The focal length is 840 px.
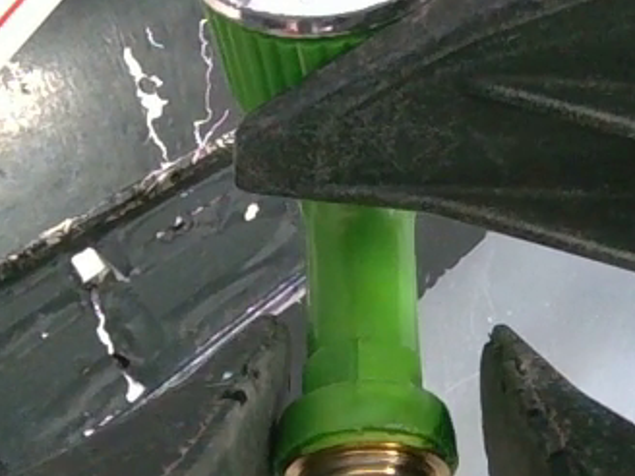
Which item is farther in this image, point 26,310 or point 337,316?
point 26,310

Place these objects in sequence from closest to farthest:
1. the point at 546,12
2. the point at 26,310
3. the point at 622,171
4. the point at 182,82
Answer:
the point at 546,12 < the point at 622,171 < the point at 26,310 < the point at 182,82

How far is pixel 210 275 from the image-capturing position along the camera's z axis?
33.5cm

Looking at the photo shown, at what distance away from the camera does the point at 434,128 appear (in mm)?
110

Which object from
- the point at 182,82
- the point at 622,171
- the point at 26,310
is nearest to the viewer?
the point at 622,171

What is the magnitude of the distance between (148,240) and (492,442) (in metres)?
0.209

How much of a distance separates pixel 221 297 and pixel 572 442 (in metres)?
0.263

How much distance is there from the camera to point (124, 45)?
291 millimetres

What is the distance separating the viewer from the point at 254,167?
11.6 cm

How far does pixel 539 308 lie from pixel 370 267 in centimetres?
43.1

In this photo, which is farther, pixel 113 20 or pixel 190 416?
pixel 113 20

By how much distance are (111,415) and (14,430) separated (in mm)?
36

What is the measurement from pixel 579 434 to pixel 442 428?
0.037 m

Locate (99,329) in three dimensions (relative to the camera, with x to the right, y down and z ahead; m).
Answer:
(-0.076, 0.032, 0.302)

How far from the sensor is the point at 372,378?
12.5 centimetres

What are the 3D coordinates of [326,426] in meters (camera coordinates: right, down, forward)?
(0.002, 0.027, 0.121)

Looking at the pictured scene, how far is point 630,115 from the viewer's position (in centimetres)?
10.5

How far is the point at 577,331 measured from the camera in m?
0.586

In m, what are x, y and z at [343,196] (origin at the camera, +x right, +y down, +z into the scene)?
(0.004, -0.006, 0.118)

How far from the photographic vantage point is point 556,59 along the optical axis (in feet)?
0.336

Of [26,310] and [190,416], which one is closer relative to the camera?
[190,416]

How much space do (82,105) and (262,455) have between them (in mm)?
193

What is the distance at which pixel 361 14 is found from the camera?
108mm
